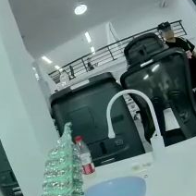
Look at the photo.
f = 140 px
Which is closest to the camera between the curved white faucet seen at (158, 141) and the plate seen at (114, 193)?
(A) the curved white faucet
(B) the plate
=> B
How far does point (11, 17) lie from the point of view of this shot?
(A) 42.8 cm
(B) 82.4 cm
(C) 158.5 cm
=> B
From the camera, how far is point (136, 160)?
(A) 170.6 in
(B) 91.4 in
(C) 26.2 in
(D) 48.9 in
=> C
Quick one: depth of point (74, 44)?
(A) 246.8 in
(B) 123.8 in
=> A
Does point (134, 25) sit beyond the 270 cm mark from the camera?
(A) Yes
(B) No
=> A
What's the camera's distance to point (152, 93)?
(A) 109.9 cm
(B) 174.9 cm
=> A
